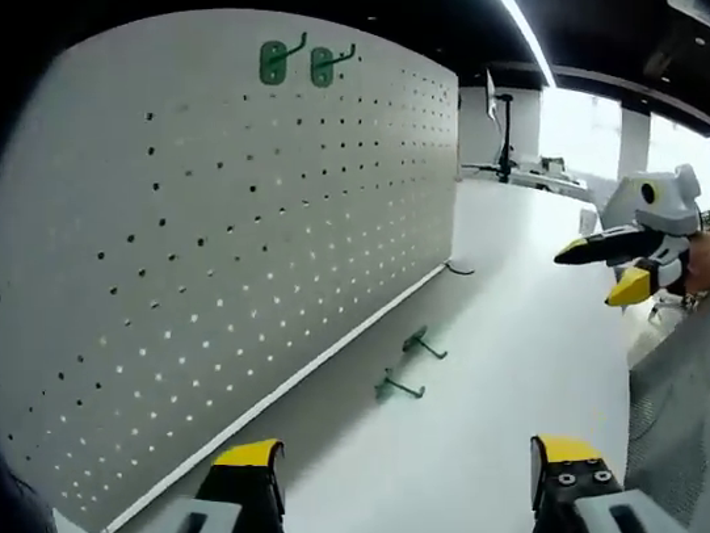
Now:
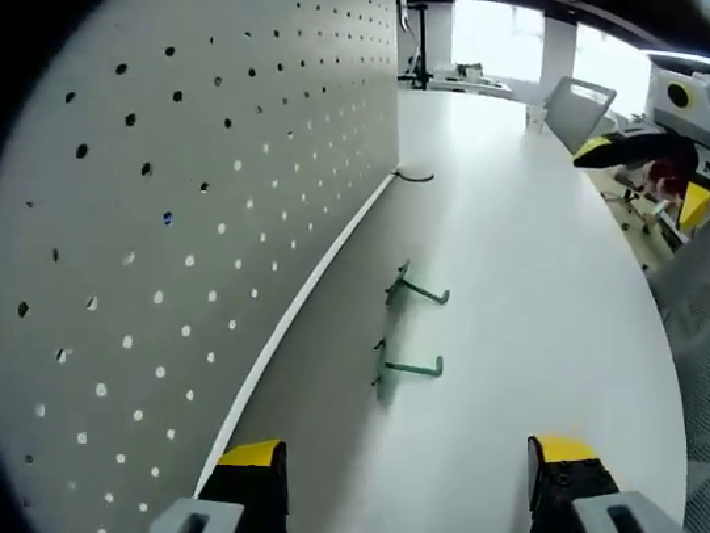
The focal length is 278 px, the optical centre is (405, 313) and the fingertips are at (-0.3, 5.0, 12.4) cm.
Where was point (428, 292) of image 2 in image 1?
[433, 350]
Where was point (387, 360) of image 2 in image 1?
[390, 379]
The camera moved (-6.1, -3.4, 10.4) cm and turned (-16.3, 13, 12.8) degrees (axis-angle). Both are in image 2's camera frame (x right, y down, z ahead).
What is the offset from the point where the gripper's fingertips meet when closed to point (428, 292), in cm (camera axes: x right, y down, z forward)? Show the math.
Same point in image 1: (433, 350)
Lens distortion: small
Without the rotation = (433, 350) rotated by (16.3, -13, -12.8) degrees = (368, 271)
Shift in x = 368 − 428 = -60 px
Pixels from centre = 368 − 405 = -37 px
Depth = (focal length × move right − pixels from centre × move ahead) / shift = (278 × (-6.1) − (-37) × 10.4) / (-60) = (-1695.8 − (-384.8)) / (-60) = -1311 / (-60) = 21.9 cm
Right of the camera = (x − centre x) × depth / focal length = (428 − 405) × 21.9 / 278 = 1.8 cm
Down from the camera = (y − centre y) × depth / focal length = (292 − 313) × 21.9 / 278 = -1.7 cm
From the fingertips = (right, down, depth) − fingertips = (1.8, -1.7, 21.9) − (-0.3, 5.0, 12.4) = (2.1, -6.7, 9.5) cm
Between the fingers? no
